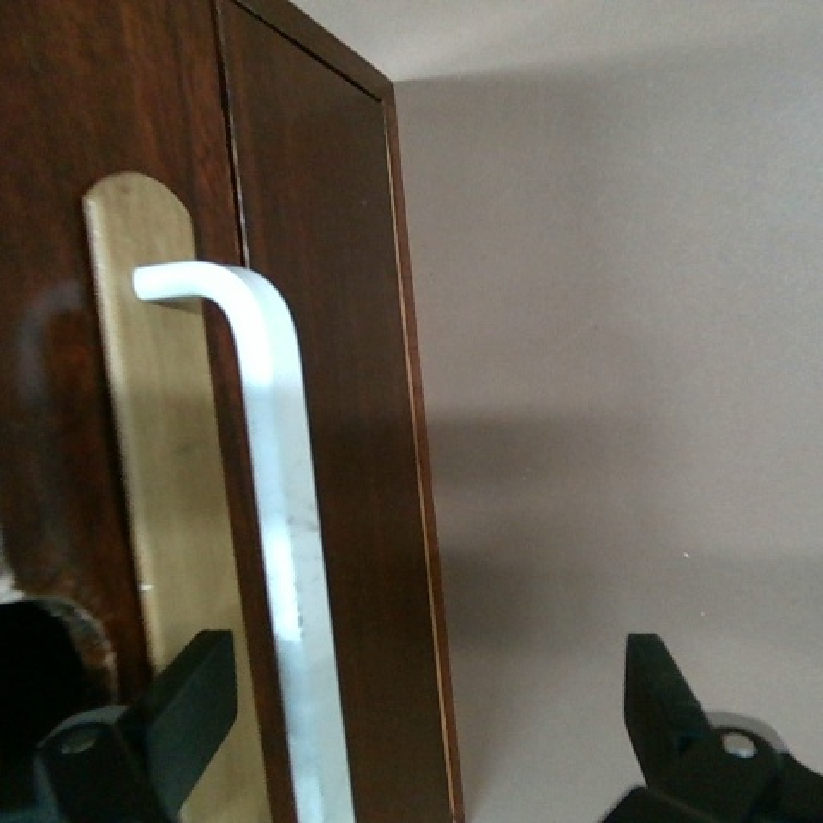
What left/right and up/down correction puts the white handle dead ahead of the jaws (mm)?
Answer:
left: 33 mm / up: 85 mm
